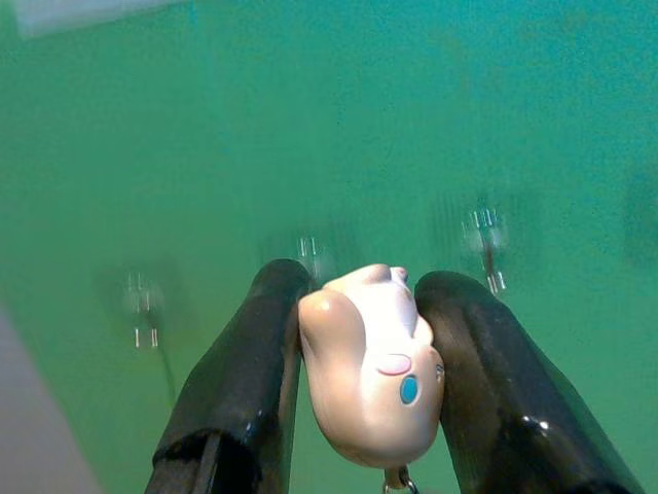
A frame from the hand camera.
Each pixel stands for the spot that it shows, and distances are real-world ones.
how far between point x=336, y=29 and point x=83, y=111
12.9 centimeters
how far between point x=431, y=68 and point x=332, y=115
4.9 centimeters
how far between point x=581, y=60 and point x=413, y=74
7.3 centimeters
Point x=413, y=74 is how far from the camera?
18.9 centimeters
